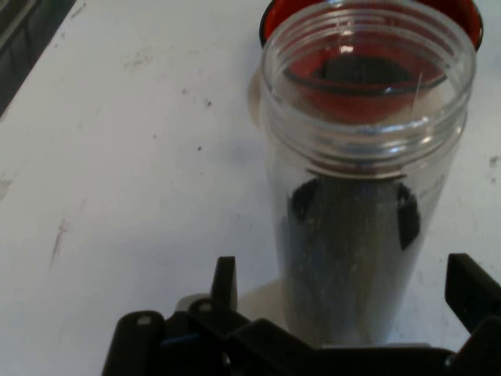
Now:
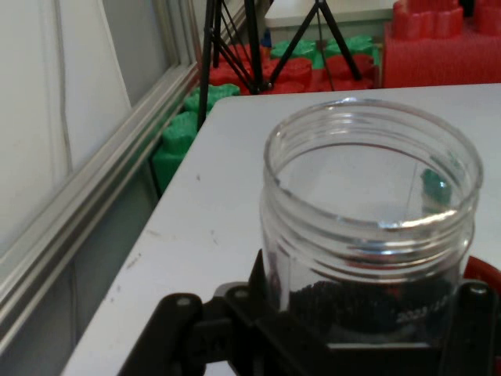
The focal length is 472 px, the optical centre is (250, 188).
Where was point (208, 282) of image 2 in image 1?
[155, 30]
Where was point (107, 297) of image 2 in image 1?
[51, 45]
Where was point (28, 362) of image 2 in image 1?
out of view
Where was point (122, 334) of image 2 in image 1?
[67, 76]
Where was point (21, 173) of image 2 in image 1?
out of view
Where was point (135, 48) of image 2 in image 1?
out of view
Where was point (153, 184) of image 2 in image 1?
out of view
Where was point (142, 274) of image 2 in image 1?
[87, 25]
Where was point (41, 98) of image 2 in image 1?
out of view
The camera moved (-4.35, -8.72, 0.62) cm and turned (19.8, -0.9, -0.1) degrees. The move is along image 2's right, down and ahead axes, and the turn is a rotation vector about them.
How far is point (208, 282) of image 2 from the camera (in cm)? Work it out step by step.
Match in image 1: (155, 30)
Lens distortion: small
Without the rotation = (155, 30) rotated by (-19.8, 0.9, 0.1) degrees = (168, 199)
Parallax in y = 199 - 282 = -83 px
Pixels from centre = 199 - 188 = 11 px
Depth = (focal length * move down - pixels from centre * move ahead) / parallax = (472 * (-8.72) - 11 * 0.62) / (-83) = (-4115.84 - 6.82) / (-83) = -4122.66 / (-83) = 49.7 cm
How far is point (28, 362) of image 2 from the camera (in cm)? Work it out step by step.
Match in image 1: out of view, so can't triangulate
Depth by eye: about 69.1 cm
